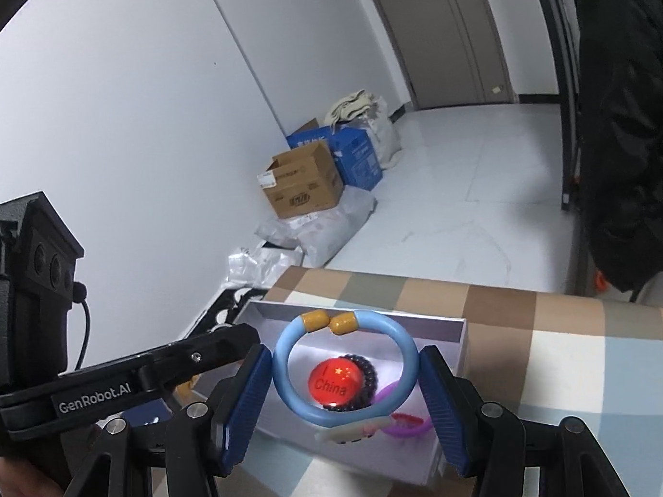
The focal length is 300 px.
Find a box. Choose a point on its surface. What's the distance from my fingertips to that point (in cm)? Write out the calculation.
Where the fingertips would meet: at (348, 355), depth ≈ 12.9 cm
Box: at (302, 181), depth ≈ 104.1 cm
Forward = object depth − fingertip depth = 104.1 − 12.9 = 91.2 cm
Right of the fingertips ≈ -16.1 cm
Down from the fingertips ≈ -37.3 cm
Distance = √(forward² + right² + down²) = √(91.2² + (-16.1)² + (-37.3)²) = 99.8 cm
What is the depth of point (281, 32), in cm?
108.9
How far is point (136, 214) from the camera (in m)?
0.766
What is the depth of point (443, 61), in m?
1.743
